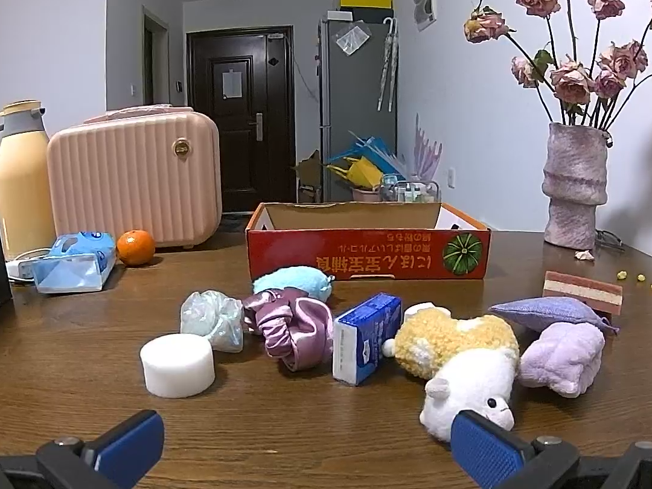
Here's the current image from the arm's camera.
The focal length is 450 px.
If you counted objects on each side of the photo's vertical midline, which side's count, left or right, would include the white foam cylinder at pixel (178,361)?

left

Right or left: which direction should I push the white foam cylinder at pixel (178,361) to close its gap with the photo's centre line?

right

